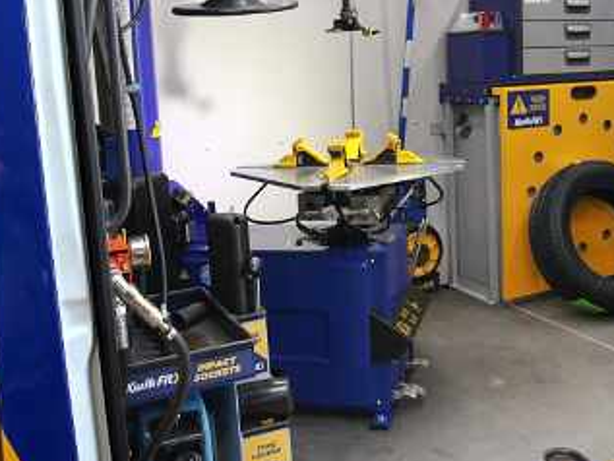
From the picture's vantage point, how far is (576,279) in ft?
12.5

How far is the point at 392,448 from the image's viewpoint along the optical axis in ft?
9.14

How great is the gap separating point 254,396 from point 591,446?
1.35 metres

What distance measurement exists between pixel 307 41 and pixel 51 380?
143 inches

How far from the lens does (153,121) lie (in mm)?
3509

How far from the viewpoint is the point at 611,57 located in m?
4.29

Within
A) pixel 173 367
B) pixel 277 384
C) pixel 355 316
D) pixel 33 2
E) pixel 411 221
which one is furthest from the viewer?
pixel 411 221

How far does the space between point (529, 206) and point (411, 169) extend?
148 cm

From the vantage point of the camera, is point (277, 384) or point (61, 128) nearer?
point (61, 128)

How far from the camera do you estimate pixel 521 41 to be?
3.99 metres

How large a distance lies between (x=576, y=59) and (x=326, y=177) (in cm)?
213

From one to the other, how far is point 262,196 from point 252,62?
0.77 m

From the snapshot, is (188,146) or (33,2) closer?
(33,2)

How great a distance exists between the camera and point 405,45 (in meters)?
4.46

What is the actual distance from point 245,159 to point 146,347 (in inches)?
103

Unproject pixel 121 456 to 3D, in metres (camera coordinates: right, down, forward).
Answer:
(-0.22, 0.27, 0.92)

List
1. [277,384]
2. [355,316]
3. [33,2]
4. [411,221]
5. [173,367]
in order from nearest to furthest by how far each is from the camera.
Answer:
[33,2]
[173,367]
[277,384]
[355,316]
[411,221]

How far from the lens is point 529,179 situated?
4138mm

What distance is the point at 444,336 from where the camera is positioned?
12.6ft

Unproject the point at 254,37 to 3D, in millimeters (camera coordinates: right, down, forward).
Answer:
(-284, -1086, 4115)

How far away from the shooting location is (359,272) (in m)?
2.80

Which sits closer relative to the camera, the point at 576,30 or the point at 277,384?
the point at 277,384

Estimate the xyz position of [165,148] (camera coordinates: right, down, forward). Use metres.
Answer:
(-0.75, -0.45, 4.03)
